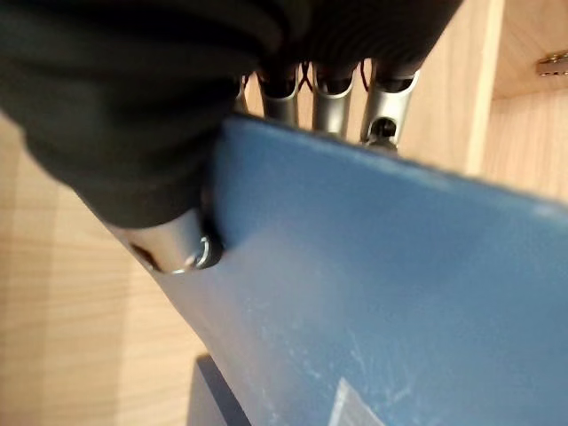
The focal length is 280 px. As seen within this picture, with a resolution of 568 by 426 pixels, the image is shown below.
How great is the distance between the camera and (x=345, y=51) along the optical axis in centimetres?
7.2

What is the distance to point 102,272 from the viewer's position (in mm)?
292

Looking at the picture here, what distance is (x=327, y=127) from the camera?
12.8 cm

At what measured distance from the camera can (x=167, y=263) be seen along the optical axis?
9.0cm

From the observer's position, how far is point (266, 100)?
119 millimetres

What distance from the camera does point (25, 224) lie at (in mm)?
253

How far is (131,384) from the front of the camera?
1.060ft

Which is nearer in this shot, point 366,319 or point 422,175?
point 422,175

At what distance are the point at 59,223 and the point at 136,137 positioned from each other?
0.275 metres

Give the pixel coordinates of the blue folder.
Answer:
(382, 301)

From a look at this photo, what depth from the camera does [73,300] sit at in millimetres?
283

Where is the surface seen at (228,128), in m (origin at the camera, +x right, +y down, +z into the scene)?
(-0.011, -0.027, 0.076)

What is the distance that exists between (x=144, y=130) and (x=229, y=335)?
4.31 inches

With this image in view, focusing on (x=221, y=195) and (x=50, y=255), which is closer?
(x=221, y=195)

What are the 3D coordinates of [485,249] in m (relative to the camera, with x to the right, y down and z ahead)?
(0.033, 0.004, 0.044)

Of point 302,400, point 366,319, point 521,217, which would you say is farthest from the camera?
point 302,400

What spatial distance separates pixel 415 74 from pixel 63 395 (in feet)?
1.326

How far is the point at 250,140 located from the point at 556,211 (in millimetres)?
59
